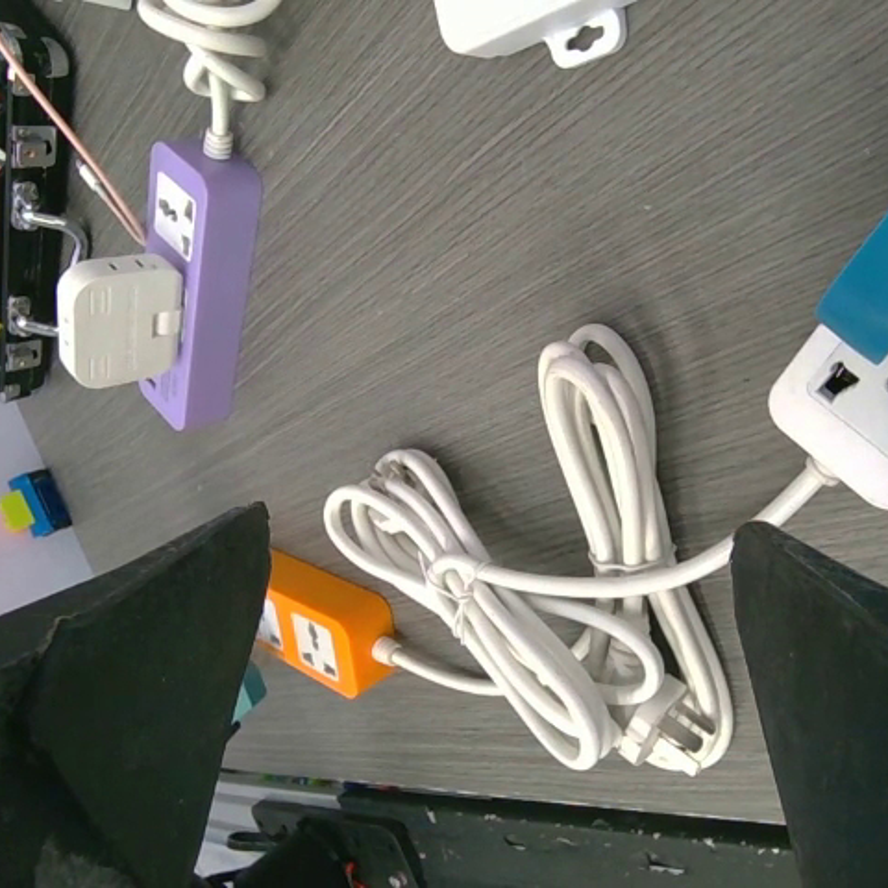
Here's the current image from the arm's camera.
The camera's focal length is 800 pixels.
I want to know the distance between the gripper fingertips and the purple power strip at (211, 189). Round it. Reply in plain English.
Looks like 12 inches.
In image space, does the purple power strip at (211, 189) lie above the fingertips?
Yes.
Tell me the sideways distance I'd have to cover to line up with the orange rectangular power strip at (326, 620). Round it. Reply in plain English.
4 inches to the left, more or less.
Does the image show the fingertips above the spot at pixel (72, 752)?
Yes.
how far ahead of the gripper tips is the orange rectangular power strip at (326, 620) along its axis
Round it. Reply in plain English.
4 inches more.
